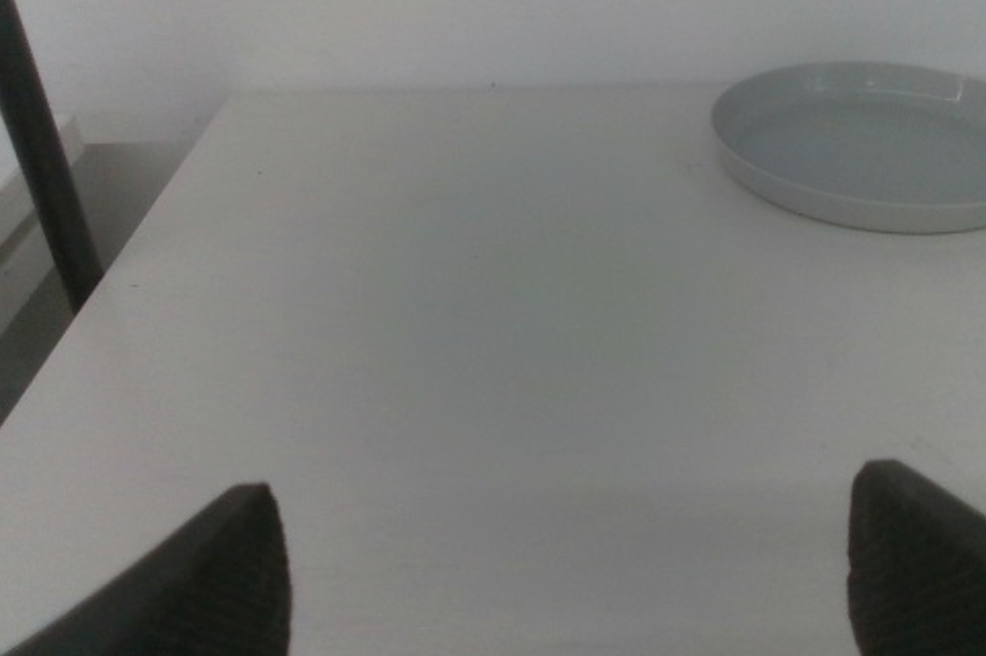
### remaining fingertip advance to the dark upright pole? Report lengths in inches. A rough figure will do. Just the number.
12

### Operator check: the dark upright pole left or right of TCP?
left

